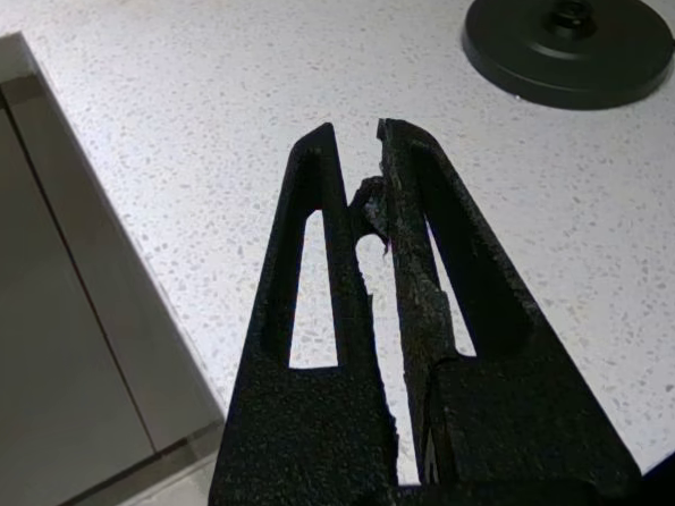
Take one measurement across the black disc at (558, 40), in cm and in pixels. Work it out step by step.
Real size ≈ 14.1 cm
Endpoints: (465, 23), (671, 62)
Size in pixels = √((671 - 465)² + (62 - 23)²) = 210 px
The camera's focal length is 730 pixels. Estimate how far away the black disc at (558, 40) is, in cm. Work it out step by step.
Distance = focal length · real size / size in pixels = 730 · 14.1 / 210 = 49.0 cm
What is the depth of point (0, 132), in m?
0.625
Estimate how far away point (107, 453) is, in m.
1.029
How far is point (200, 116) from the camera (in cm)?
48.3
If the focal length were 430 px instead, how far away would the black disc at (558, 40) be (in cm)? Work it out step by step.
Distance = focal length · real size / size in pixels = 430 · 14.1 / 210 = 28.9 cm
